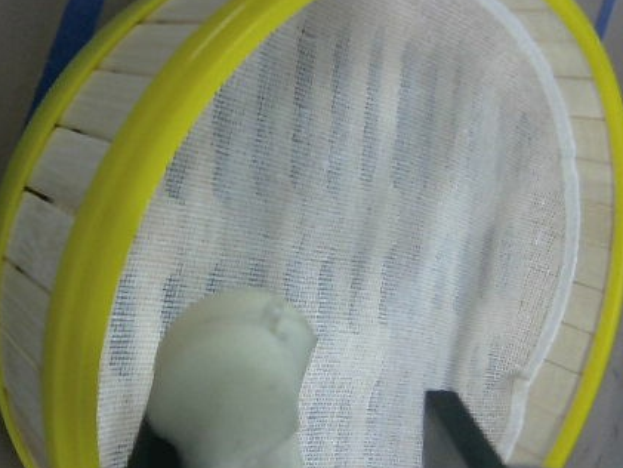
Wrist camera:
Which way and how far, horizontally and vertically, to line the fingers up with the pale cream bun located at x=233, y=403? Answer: 1.6 centimeters left / 1.5 centimeters up.
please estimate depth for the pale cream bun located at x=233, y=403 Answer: 13.8 centimeters.
